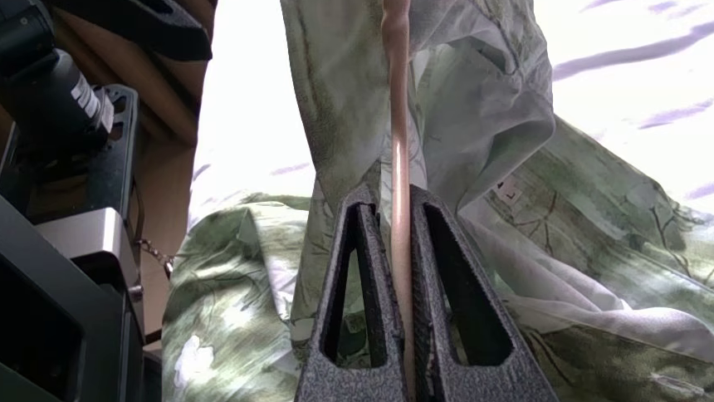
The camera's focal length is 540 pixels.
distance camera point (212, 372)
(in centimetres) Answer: 35.9 centimetres or so.
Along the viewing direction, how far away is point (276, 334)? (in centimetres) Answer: Close to 35.5 centimetres.
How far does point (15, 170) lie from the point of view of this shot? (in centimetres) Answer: Close to 58.7 centimetres.
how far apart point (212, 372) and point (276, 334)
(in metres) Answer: About 0.053 metres.
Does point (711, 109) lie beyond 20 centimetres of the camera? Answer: yes
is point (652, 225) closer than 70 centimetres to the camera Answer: yes
